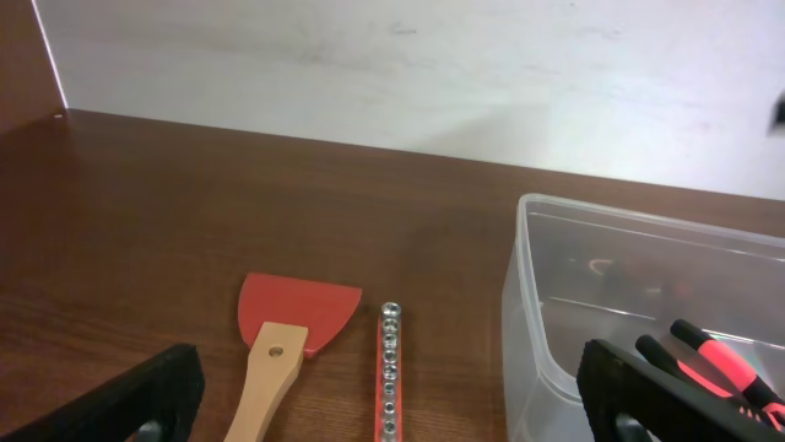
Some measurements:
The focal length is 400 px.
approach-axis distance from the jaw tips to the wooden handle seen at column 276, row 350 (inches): 5.4
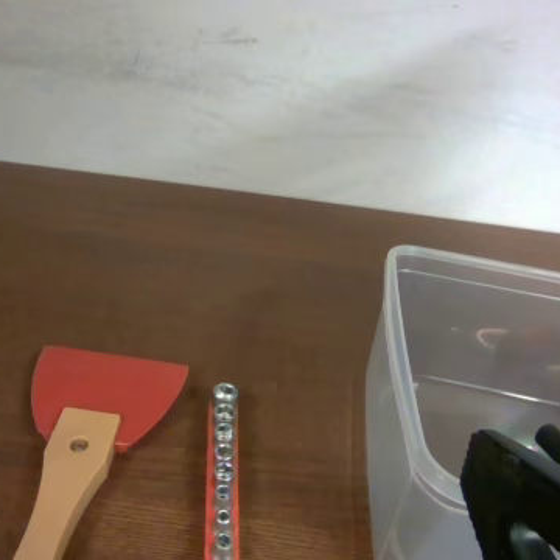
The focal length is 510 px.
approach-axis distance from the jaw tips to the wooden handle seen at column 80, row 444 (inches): 5.4
